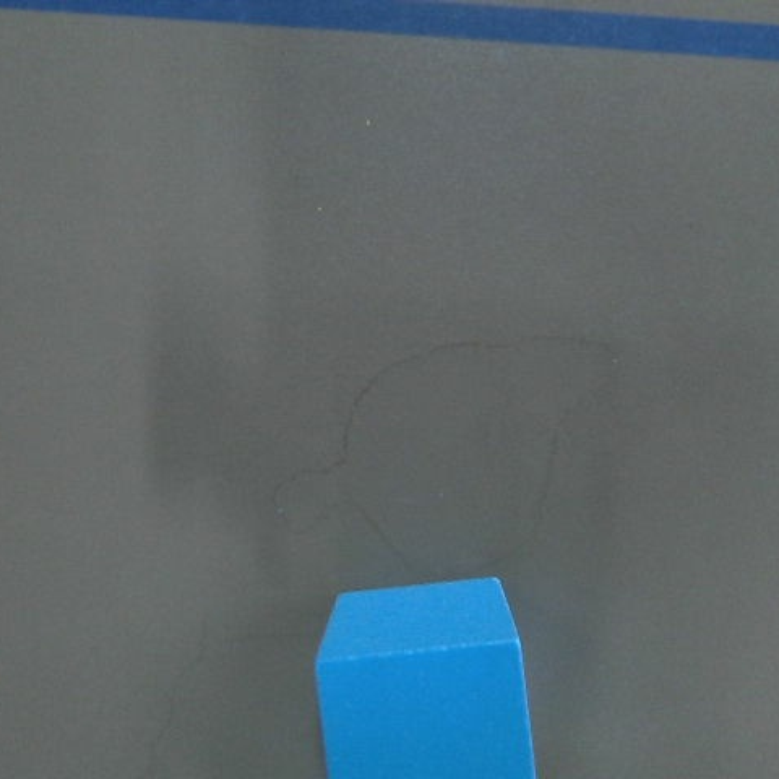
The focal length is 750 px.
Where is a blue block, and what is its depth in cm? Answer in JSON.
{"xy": [421, 664], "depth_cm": 17.1}
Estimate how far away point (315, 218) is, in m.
0.216
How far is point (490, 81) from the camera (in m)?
0.214
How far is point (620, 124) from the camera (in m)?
0.214
